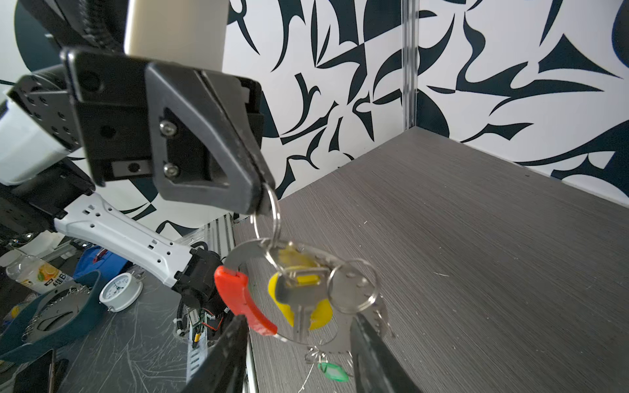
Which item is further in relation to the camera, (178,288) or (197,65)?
(178,288)

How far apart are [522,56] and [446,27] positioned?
202 mm

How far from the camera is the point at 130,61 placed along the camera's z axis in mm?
99

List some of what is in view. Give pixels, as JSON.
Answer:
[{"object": "yellow key", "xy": [320, 316]}, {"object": "small metal ring", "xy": [270, 217]}, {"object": "keyring", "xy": [351, 288]}, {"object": "green key", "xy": [333, 370]}]

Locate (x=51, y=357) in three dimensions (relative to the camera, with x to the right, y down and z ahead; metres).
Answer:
(-0.578, 0.346, 0.508)

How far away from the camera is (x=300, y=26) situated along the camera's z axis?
22.45 inches

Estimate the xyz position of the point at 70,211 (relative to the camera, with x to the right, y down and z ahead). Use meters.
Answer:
(-0.358, 0.017, 0.342)

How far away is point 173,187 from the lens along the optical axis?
0.388 feet

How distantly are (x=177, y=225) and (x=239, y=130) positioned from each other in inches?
29.38

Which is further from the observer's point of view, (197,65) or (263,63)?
(263,63)

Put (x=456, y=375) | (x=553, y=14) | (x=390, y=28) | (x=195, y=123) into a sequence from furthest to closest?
(x=390, y=28), (x=553, y=14), (x=456, y=375), (x=195, y=123)

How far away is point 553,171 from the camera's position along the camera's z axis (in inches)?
19.49

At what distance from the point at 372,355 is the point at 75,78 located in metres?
0.15

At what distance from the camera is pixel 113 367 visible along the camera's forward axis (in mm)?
471

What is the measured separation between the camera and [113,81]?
0.10 metres

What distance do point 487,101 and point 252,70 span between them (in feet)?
2.02

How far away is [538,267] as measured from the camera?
365mm

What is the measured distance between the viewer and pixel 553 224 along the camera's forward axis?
0.41m
